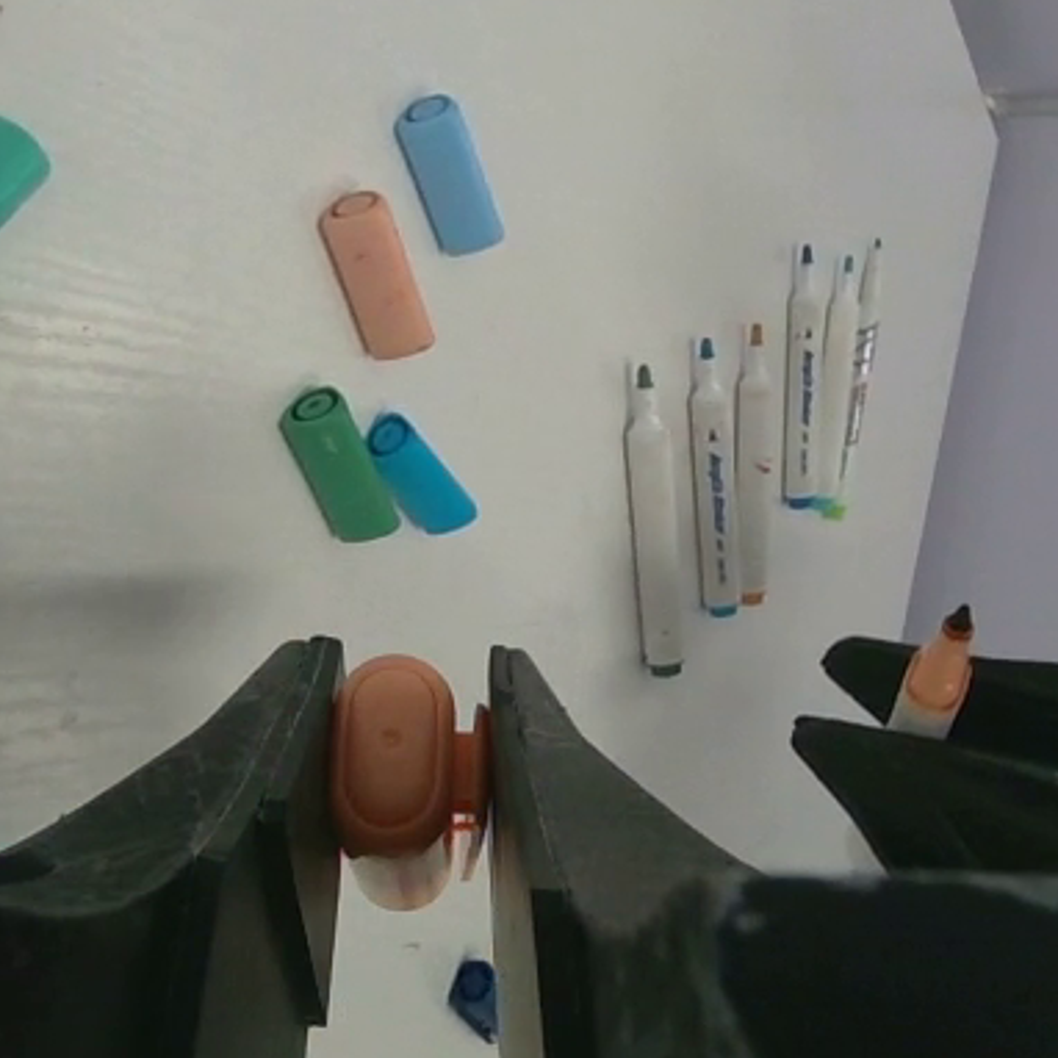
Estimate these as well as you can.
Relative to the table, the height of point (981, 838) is 112 mm.
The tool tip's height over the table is 52 mm.
